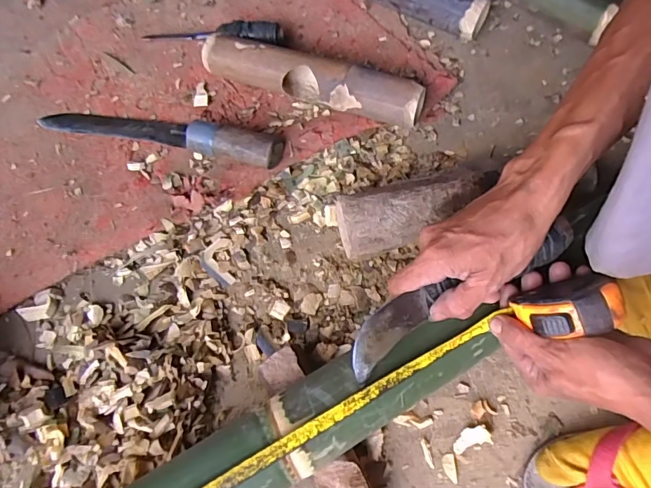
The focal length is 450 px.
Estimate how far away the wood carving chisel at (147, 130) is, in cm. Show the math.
Edges: (46, 115), (283, 158)
True size ≈ 29.2 cm
Apparent size = √((283 - 46)² + (158 - 115)²) = 241 px
Distance = focal length × true size / apparent size = 450 × 29.2 / 241 = 54.5 cm
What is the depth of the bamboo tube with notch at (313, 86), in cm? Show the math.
Edges: (202, 49), (422, 108)
True size ≈ 28.0 cm
Apparent size = √((422 - 202)² + (108 - 49)²) = 228 px
Distance = focal length × true size / apparent size = 450 × 28.0 / 228 = 55.3 cm
